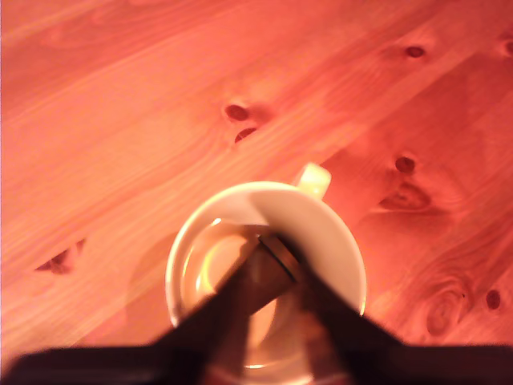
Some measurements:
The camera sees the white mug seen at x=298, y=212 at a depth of 17 cm.
